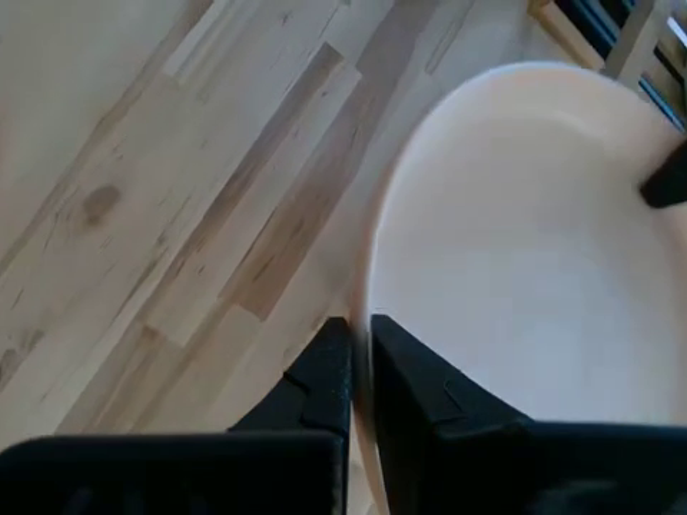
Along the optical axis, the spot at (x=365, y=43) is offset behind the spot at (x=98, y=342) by 9.4cm.
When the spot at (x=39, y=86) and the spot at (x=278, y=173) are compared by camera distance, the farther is the spot at (x=278, y=173).
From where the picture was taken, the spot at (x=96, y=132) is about 32.2cm away.
